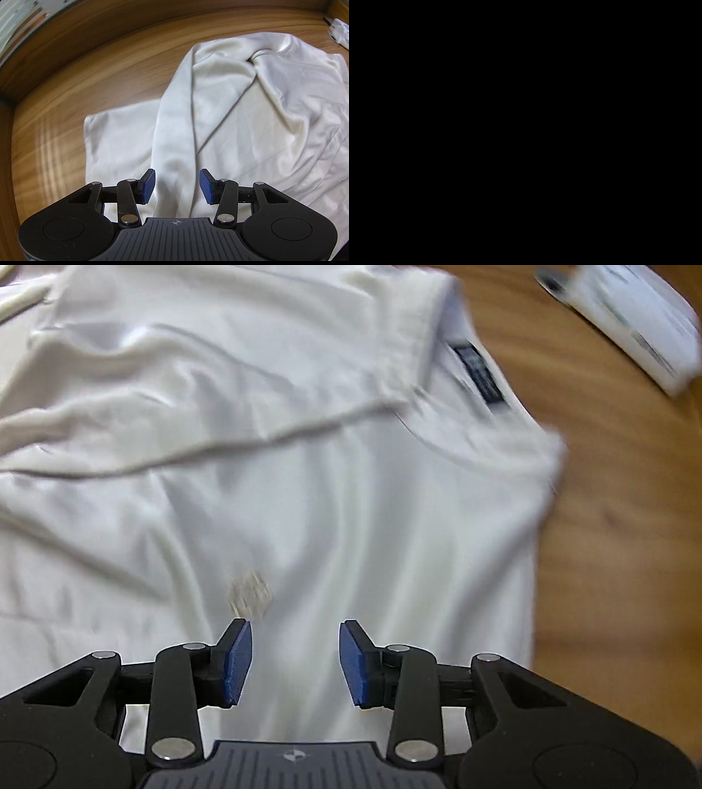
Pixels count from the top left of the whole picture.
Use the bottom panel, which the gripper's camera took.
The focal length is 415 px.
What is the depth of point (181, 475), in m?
0.223
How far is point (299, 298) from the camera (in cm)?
26.4
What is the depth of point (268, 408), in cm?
23.5
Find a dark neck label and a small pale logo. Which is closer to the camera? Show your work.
Dark neck label: pixel (482, 373), depth ≈ 25.4 cm
Small pale logo: pixel (251, 593), depth ≈ 21.0 cm
Compare the depths: 21.0 < 25.4
Answer: small pale logo
